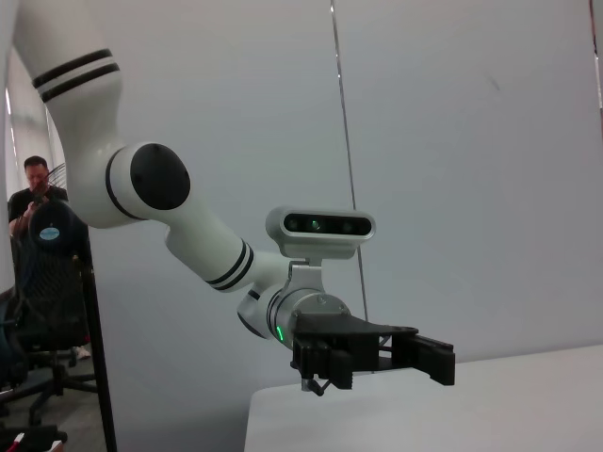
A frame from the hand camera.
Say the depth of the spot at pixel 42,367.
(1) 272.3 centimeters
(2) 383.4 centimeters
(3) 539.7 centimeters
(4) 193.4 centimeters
1

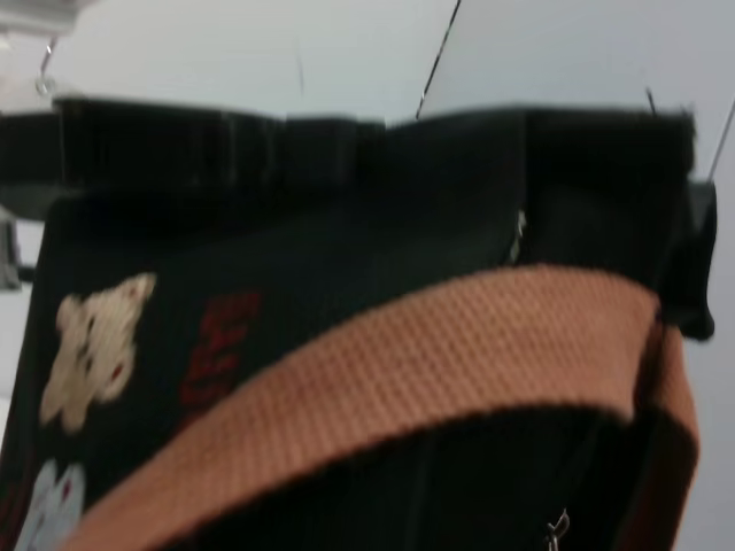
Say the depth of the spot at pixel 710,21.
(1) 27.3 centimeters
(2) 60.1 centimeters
2

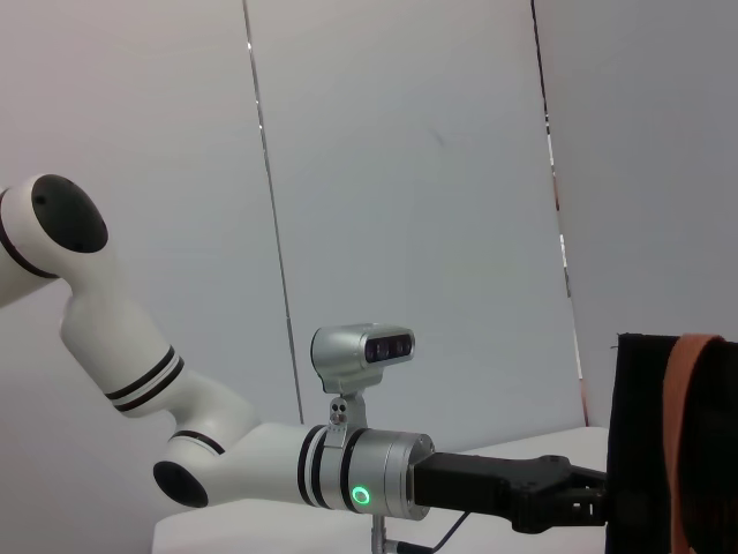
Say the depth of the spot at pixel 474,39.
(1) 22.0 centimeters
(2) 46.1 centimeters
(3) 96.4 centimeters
3

